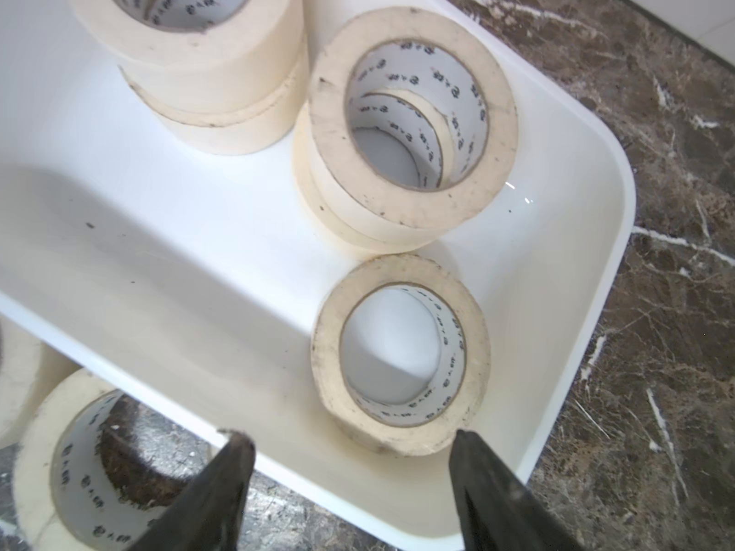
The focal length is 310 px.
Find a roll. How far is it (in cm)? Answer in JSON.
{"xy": [415, 427], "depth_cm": 18.7}
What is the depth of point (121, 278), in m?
0.20
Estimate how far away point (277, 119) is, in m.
0.20
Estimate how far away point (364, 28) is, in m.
0.16
